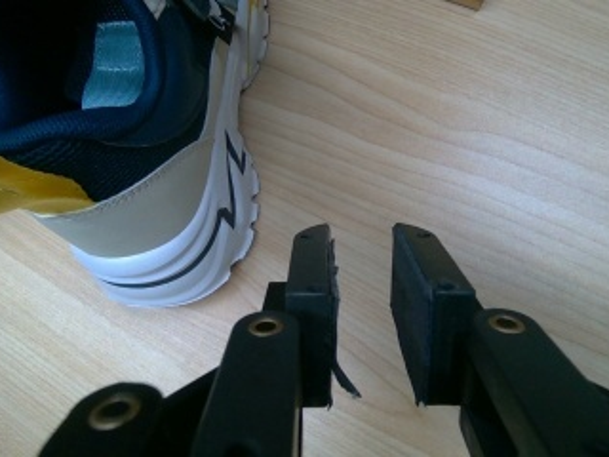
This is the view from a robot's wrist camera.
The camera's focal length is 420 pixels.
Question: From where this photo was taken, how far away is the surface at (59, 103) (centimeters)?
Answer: approximately 16.7 cm

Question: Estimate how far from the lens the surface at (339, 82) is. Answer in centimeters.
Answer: approximately 21.1 cm

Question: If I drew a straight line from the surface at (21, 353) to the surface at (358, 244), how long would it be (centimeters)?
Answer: approximately 17.5 cm

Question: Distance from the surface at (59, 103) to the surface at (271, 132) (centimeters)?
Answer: approximately 9.1 cm

